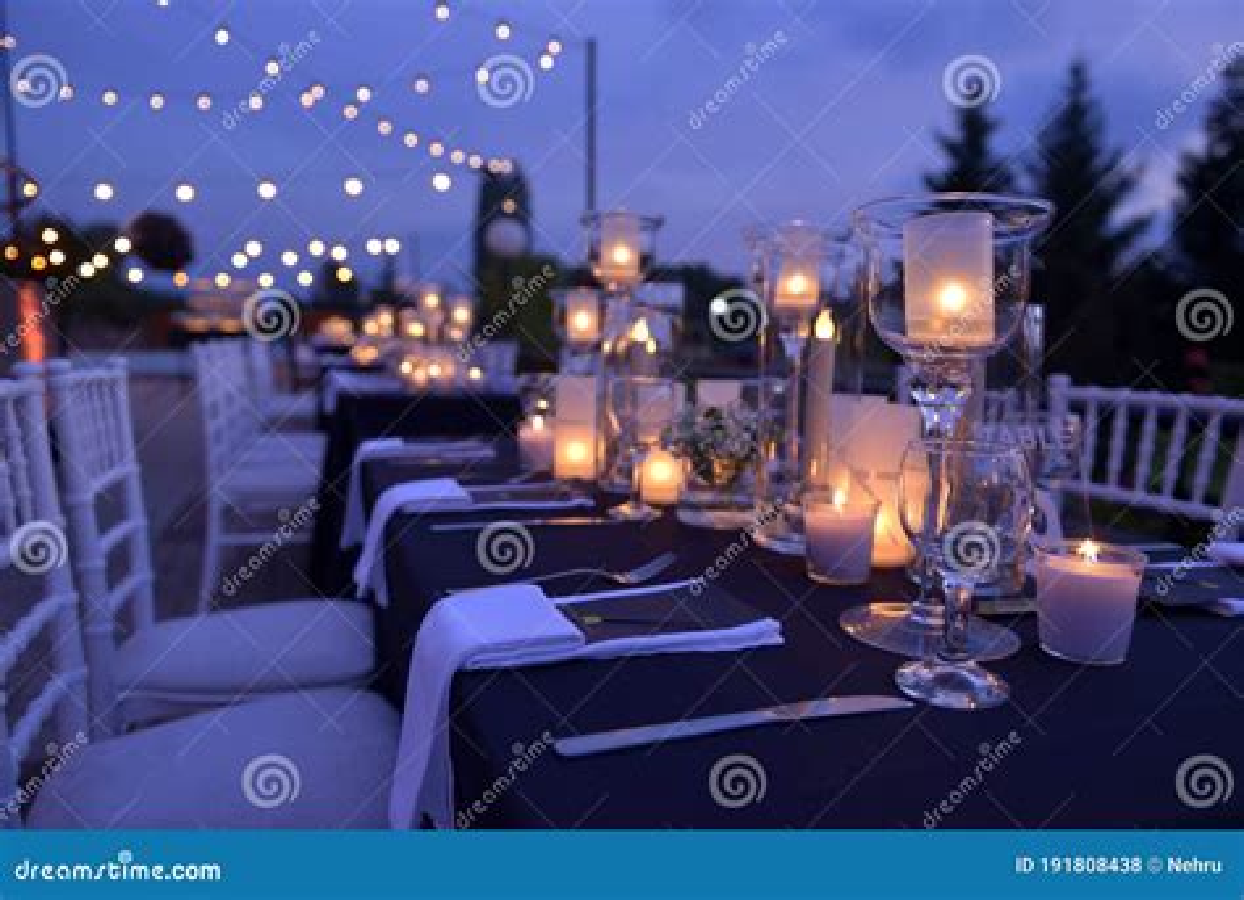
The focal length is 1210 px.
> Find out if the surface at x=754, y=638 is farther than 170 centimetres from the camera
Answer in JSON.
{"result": false}
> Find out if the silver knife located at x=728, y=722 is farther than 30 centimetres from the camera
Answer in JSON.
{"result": true}
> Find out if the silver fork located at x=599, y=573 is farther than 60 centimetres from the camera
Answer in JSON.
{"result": true}
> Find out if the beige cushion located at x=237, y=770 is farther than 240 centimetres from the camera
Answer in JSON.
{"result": false}
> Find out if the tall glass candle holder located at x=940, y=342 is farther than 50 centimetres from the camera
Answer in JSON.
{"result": true}
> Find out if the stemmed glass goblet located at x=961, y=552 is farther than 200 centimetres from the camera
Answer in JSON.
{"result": false}
